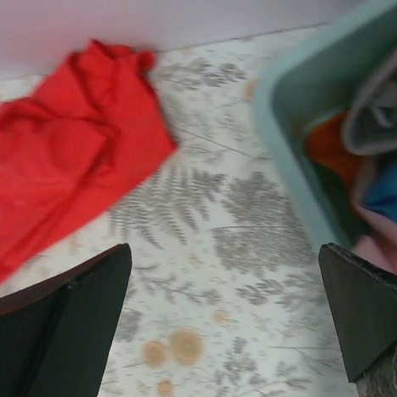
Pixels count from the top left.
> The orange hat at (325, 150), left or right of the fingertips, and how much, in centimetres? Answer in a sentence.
Relative to the jaws, the side-to-side position of the orange hat at (325, 150) is 8.2 centimetres right.
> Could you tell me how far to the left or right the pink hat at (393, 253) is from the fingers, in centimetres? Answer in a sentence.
I need to move sideways to line up with the pink hat at (393, 253), and the move is 10.6 centimetres right.
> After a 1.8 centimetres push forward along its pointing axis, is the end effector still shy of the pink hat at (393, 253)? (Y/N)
Y
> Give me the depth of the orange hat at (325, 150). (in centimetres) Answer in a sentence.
The distance between the lens and the orange hat at (325, 150) is 27.4 centimetres.
